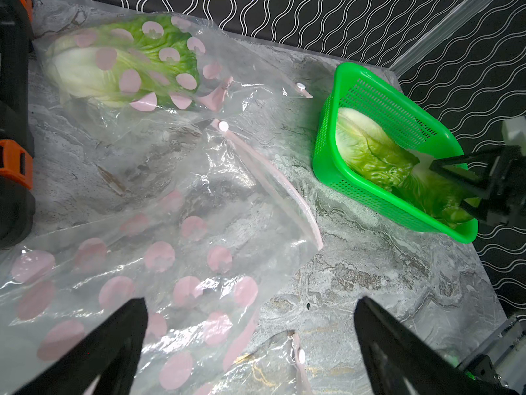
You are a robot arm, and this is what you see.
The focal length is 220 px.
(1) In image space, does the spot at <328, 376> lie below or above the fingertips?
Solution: In the photo, the spot at <328, 376> is below the fingertips.
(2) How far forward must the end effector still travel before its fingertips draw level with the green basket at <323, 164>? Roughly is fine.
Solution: I'd say 31cm.
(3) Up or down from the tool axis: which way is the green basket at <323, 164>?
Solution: Go down.
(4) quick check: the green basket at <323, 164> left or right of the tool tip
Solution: Right, no doubt.
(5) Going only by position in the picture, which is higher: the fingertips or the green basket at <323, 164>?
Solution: The green basket at <323, 164> is higher in the picture.
